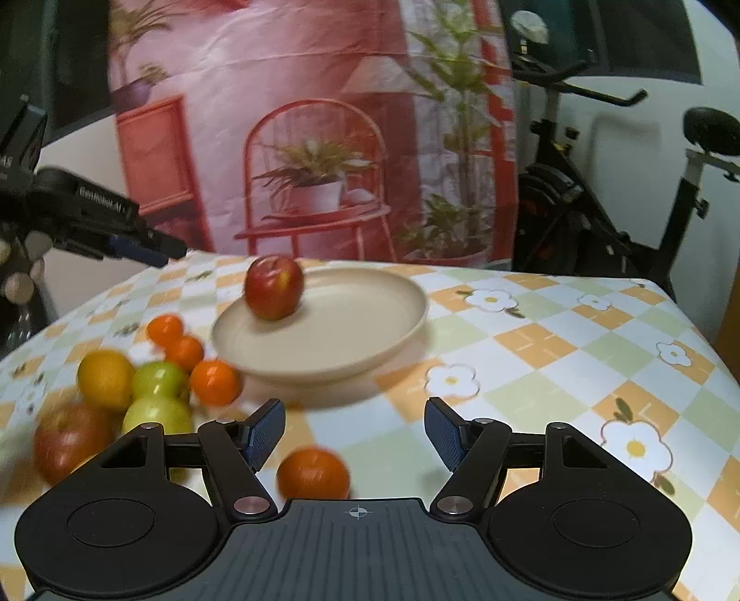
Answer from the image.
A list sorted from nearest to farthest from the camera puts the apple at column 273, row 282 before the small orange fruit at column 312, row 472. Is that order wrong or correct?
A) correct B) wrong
B
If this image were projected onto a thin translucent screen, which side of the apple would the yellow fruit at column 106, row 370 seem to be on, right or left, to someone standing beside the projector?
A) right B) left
B
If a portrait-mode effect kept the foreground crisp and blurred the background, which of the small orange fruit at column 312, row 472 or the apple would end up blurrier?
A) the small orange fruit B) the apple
B
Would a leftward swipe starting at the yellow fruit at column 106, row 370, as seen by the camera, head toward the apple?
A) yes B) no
B
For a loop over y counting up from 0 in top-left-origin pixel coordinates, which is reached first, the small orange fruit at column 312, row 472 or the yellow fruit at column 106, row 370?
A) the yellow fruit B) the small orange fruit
A
